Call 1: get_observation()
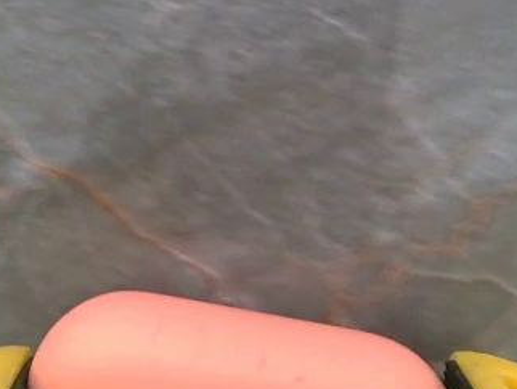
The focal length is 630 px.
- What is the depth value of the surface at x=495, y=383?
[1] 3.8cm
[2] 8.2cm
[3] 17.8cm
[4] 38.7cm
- 2
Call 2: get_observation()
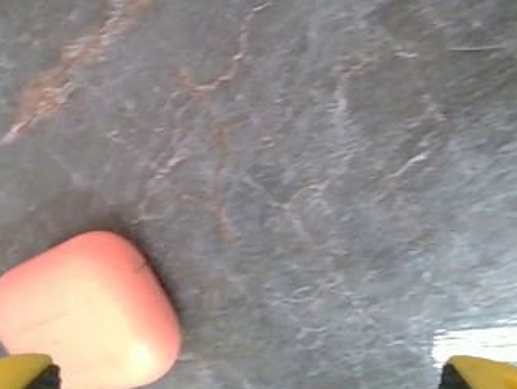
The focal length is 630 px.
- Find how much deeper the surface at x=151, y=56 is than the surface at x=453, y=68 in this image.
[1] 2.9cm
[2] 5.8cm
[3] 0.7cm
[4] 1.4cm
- 1
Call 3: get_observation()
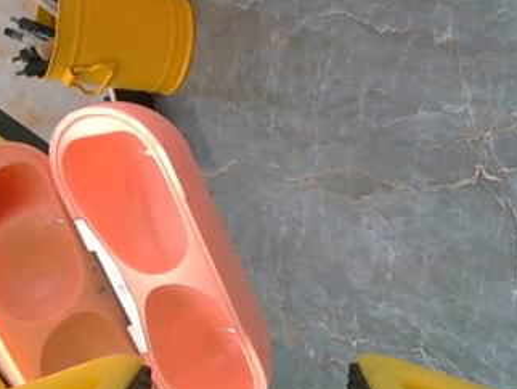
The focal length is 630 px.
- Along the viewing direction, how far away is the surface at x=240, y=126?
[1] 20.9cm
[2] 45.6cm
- 2
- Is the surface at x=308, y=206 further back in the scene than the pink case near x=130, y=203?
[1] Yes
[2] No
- 1
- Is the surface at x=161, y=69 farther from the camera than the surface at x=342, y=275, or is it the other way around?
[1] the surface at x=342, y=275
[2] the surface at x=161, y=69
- 2
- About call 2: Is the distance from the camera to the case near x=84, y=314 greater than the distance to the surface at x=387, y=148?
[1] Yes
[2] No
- 1
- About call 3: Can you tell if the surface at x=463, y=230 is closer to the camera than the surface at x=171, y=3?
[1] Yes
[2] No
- 1
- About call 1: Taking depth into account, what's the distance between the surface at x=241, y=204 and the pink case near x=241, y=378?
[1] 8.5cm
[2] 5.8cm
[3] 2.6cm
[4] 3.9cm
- 3
